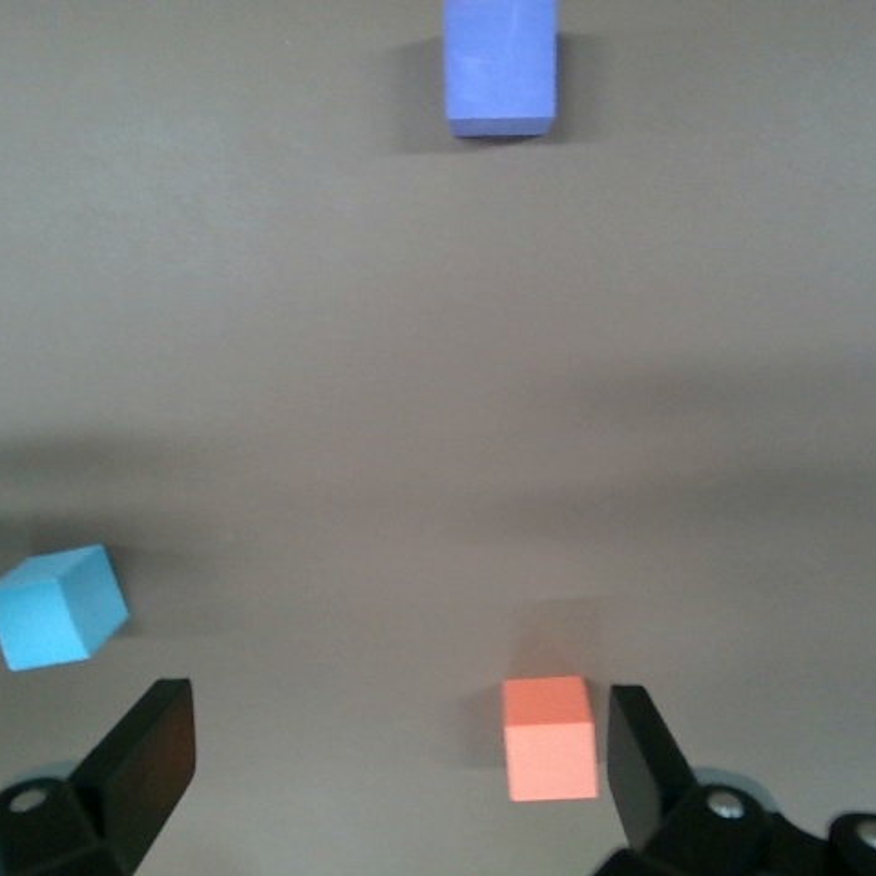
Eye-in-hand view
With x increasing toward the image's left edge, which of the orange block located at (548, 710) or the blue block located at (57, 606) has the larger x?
the blue block
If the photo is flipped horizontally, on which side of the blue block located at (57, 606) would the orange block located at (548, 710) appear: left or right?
left
